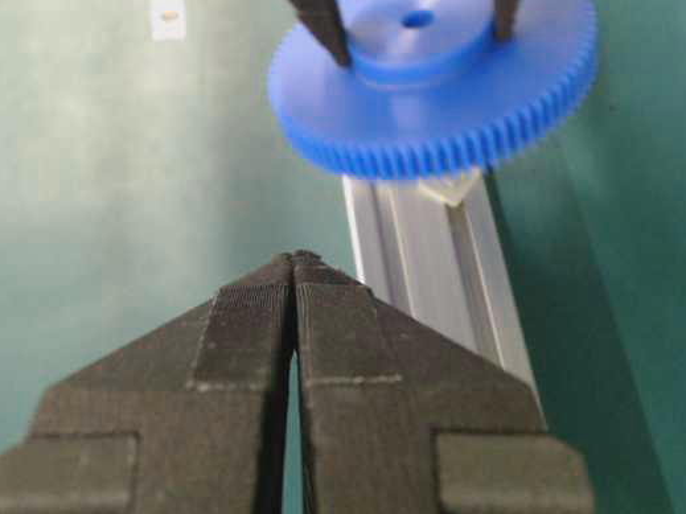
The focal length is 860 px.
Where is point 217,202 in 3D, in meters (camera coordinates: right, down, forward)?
(-0.060, -0.026, 0.410)

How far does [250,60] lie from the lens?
0.449m

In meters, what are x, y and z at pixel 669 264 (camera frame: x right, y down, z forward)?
(0.141, 0.003, 0.377)

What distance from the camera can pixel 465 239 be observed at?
1.214 feet

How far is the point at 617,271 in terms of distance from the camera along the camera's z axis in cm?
37.7

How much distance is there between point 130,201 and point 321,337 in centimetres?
32.3

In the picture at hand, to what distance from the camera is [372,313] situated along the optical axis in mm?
122

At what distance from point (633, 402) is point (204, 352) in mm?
283

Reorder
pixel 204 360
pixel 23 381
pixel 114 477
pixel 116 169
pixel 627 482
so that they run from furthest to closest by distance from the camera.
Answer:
pixel 116 169 > pixel 23 381 > pixel 627 482 > pixel 204 360 > pixel 114 477

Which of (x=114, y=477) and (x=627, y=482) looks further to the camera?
(x=627, y=482)

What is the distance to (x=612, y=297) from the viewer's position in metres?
0.371

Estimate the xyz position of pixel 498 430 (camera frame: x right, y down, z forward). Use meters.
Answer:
(0.015, 0.017, 0.085)

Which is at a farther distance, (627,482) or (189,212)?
(189,212)

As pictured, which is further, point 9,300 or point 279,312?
point 9,300

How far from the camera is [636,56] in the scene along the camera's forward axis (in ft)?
1.411

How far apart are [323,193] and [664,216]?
6.06 inches

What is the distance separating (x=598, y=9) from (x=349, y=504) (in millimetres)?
416

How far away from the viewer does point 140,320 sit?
1.260 feet

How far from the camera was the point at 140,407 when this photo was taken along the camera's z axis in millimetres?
89

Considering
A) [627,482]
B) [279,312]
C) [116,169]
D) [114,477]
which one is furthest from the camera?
[116,169]

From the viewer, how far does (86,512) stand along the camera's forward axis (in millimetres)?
75

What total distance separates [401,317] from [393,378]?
0.070ft
